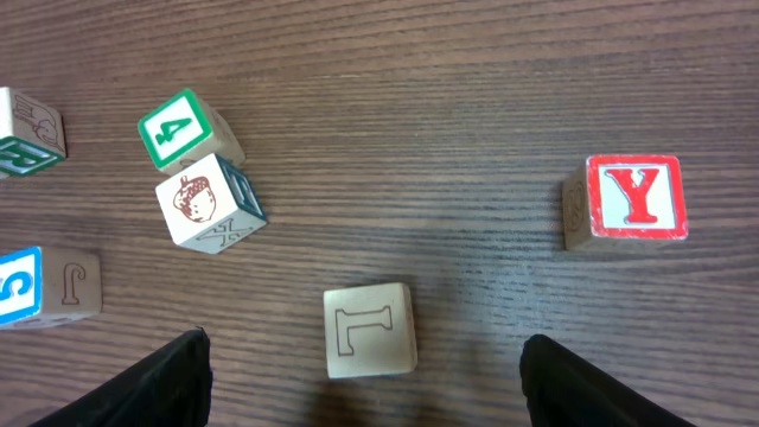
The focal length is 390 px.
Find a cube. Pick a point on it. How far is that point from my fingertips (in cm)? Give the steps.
Where the fingertips would meet: at (375, 352), depth ≈ 9.5 cm
Cube: at (370, 336), depth ≈ 13.4 cm
Ahead = object depth - fingertip depth = 13.4 - 9.5 = 3.9 cm
Right of the fingertips ≈ -0.2 cm
Down from the fingertips ≈ 0.9 cm
Total distance = √(ahead² + right² + down²) = √(3.9² + (-0.2)² + 0.9²) = 4.0 cm
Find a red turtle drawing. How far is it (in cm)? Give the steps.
Pixel: (193, 199)
Edges: (194, 178), (194, 221)
Size in the image = 221 - 178 = 43 px
Real size ≈ 1.9 cm
Depth = focal length · real size / size in the image = 390 · 1.9 / 43 = 17.2 cm
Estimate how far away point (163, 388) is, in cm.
7.0
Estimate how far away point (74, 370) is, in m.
0.183
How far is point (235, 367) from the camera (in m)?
0.170
